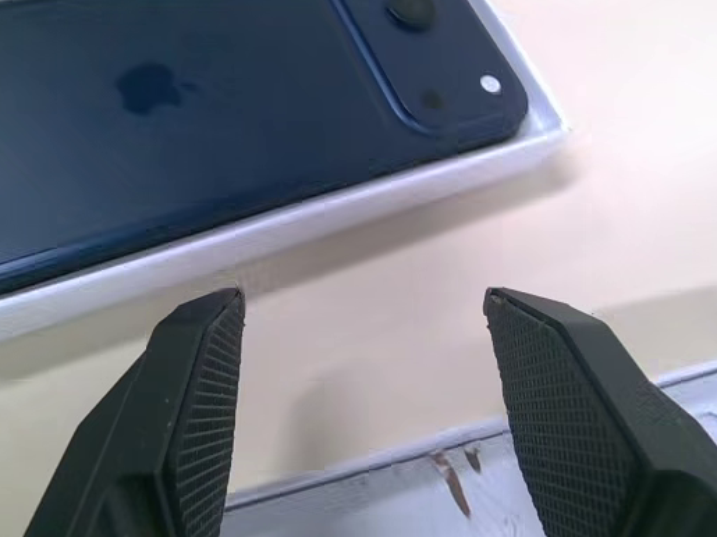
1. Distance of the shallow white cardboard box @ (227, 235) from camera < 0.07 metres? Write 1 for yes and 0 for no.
0
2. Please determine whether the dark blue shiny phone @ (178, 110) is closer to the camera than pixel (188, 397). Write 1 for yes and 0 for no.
0
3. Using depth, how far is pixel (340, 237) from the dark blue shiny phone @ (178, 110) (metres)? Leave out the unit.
0.051
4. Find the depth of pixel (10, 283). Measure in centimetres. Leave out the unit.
11.1
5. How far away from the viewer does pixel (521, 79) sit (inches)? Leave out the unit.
6.7
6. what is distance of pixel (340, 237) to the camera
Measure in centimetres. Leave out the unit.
14.3
